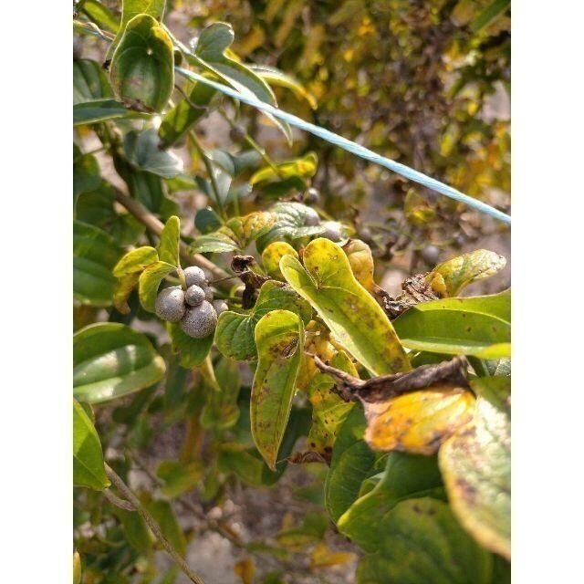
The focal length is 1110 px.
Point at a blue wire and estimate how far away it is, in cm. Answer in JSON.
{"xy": [352, 146], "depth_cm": 41.5}
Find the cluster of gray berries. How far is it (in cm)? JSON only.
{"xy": [191, 305], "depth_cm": 47.8}
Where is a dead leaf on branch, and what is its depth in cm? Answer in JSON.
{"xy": [411, 405], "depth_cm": 34.5}
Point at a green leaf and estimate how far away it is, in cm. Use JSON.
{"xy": [483, 468], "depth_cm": 32.4}
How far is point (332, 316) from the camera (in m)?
0.398
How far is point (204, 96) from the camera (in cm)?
58.0
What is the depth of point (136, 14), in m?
0.492
